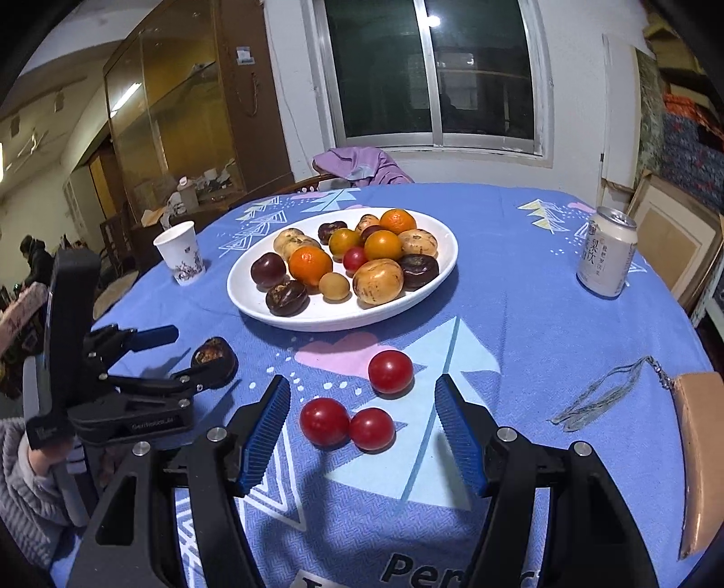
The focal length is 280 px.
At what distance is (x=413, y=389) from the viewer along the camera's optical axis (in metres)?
0.19

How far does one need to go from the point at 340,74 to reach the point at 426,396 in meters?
1.66

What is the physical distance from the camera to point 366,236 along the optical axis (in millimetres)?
304

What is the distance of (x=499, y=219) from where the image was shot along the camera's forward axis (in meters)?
0.40

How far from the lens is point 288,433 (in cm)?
17.5

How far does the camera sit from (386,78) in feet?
3.57

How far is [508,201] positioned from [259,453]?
54.7 cm

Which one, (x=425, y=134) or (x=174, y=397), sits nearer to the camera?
(x=174, y=397)

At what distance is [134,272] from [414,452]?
2046mm

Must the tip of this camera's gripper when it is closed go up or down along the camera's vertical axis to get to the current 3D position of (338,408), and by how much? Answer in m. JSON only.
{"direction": "down", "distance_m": 0.023}

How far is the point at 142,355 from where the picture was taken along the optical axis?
0.831ft

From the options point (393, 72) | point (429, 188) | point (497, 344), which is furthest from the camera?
point (393, 72)

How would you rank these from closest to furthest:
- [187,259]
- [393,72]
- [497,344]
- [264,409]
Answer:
[264,409], [497,344], [187,259], [393,72]

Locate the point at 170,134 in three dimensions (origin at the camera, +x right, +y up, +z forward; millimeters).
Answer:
(-1182, 1069, 1139)

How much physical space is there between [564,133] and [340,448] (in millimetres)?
1498

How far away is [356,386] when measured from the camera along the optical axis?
0.657 feet

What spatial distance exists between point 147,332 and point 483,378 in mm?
288

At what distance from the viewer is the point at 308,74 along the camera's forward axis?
103.8cm

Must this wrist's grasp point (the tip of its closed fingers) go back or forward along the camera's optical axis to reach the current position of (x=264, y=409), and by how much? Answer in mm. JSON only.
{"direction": "back", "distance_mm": 39}

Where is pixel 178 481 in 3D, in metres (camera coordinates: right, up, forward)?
(-0.057, -0.053, 0.059)

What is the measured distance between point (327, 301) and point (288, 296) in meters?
0.04

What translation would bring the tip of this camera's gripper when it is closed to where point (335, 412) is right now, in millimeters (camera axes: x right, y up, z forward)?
(-18, -24, 26)

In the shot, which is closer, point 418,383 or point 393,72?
point 418,383

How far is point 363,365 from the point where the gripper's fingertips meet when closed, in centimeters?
8.6

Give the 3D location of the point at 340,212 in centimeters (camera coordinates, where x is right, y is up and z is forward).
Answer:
(-3.6, 14.4, 40.0)

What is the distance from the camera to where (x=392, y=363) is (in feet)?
0.59
